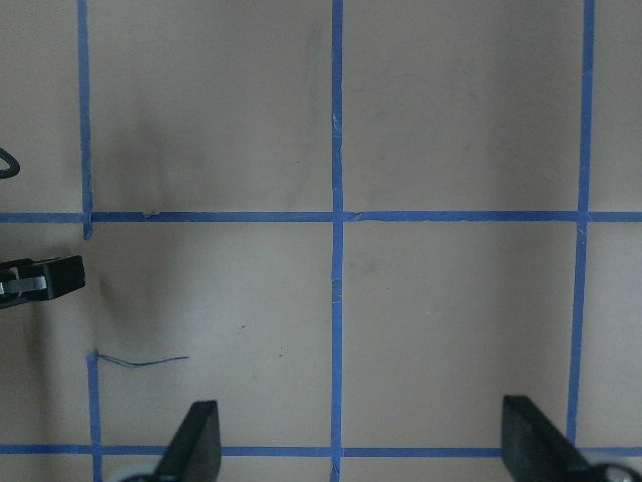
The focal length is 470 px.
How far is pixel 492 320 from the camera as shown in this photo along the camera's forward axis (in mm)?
465

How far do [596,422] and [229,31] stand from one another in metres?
0.53

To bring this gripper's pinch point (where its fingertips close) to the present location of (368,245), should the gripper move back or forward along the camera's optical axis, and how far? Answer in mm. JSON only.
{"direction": "forward", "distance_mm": 300}

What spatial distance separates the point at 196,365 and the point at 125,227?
0.15m

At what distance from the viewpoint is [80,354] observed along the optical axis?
1.547ft

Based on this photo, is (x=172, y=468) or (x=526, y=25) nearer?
(x=172, y=468)

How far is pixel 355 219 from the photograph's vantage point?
0.46 metres

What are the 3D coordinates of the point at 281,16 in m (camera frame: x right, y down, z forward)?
(-0.040, -0.213, 0.443)

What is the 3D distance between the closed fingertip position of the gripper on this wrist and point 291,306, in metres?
0.31

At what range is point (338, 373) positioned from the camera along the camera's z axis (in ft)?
1.54

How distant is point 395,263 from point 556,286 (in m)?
0.16

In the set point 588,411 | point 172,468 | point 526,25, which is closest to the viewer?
point 172,468

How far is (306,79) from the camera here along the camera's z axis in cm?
44.7

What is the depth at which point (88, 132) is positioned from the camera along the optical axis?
0.45 meters

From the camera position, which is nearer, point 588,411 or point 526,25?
point 526,25

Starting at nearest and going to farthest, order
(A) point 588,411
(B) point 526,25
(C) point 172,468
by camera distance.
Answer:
(C) point 172,468
(B) point 526,25
(A) point 588,411

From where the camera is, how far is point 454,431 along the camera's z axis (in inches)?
18.68

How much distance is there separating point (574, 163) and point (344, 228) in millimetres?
231

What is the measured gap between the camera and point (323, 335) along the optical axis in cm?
46.8

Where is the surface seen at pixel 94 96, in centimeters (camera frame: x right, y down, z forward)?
(-22.1, -13.9, 45.1)

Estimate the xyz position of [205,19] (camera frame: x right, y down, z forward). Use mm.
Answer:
(-112, -211, 444)

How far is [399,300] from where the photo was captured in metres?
0.46

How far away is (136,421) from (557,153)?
497mm

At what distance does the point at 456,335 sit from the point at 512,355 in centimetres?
5.9

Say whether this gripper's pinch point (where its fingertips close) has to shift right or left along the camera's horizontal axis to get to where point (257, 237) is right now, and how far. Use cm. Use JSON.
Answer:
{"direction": "left", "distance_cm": 7.7}

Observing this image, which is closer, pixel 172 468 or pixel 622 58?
pixel 172 468

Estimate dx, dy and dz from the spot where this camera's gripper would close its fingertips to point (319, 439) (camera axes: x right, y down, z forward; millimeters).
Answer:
(-15, 145, 316)
